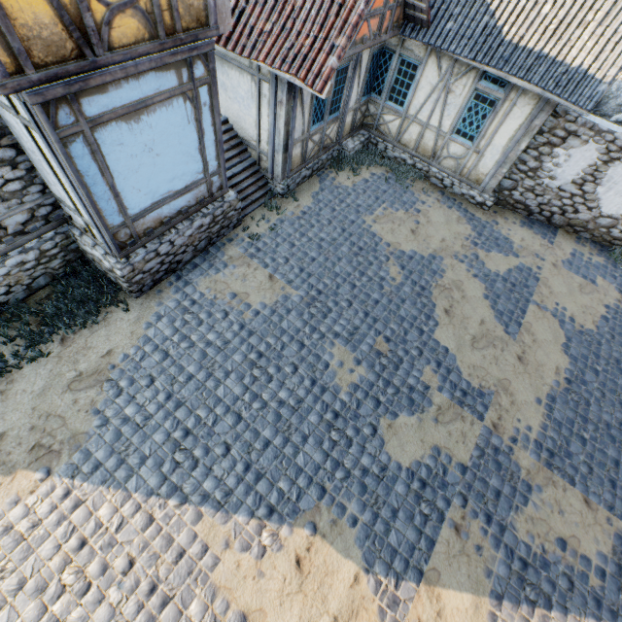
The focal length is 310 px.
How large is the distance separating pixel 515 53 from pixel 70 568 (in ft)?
44.5

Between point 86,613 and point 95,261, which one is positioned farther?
point 95,261

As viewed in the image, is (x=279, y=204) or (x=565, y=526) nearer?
(x=565, y=526)

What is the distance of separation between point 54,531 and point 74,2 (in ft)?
23.4

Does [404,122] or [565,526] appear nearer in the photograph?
[565,526]

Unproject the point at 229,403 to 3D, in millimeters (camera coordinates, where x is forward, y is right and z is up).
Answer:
(6051, -1579, -1806)

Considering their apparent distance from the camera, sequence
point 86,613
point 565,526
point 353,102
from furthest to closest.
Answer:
point 353,102 > point 565,526 > point 86,613

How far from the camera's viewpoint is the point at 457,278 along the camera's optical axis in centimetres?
865

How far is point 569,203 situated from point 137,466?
44.1 ft

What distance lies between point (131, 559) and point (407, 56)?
520 inches

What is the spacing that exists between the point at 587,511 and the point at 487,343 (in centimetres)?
361

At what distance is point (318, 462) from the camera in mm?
5734

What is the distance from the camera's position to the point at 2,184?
5.30m

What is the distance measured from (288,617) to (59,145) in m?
7.49

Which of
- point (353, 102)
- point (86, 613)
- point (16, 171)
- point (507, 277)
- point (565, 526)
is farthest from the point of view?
point (353, 102)

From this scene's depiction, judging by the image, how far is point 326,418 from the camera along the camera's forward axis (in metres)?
6.16

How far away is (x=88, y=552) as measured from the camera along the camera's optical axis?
183 inches

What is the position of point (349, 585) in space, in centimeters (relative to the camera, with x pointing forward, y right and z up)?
(488, 60, -431)

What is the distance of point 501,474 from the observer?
6082 millimetres

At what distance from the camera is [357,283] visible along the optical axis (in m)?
8.05

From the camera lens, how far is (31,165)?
5480 millimetres

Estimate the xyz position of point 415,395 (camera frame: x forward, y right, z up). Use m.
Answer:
(6.69, 2.25, -1.81)

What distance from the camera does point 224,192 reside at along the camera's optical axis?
7.59m
